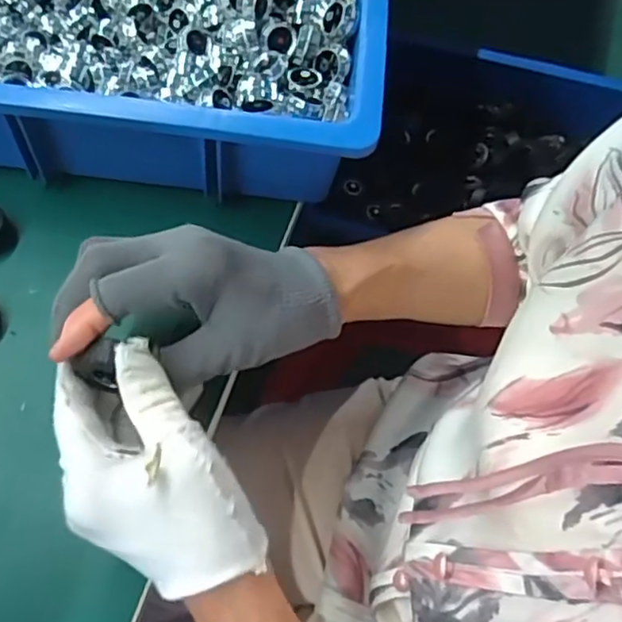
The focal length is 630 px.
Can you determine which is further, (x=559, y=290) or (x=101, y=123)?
(x=101, y=123)

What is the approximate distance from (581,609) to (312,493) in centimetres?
22.5

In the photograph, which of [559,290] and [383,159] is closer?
[559,290]

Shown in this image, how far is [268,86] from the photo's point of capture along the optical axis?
1.278ft

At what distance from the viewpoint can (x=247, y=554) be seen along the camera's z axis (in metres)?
0.282

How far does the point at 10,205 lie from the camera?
0.425 m

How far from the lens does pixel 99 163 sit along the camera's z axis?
1.365 feet

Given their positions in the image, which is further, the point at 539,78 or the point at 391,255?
the point at 539,78

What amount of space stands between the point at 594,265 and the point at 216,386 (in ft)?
0.629

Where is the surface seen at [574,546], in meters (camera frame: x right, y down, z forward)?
(0.100, 0.093, 0.278)

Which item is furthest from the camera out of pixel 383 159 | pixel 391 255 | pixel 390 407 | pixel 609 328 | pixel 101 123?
pixel 383 159

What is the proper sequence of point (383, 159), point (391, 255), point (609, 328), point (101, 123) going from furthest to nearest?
point (383, 159) → point (391, 255) → point (101, 123) → point (609, 328)

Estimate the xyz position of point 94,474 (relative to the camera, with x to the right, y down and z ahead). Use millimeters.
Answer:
(-100, 75, 276)

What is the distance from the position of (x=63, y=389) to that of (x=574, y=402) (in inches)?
9.39

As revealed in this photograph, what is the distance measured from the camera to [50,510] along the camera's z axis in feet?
1.129

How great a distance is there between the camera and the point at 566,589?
0.902ft

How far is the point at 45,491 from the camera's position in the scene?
0.347m

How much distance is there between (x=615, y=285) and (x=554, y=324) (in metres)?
0.034

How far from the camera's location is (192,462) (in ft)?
0.915

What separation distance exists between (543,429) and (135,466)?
0.612 ft

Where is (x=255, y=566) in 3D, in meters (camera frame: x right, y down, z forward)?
(-0.027, 0.114, 0.284)

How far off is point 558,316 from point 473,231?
0.403 feet

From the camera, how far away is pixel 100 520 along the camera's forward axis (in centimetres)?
27.2
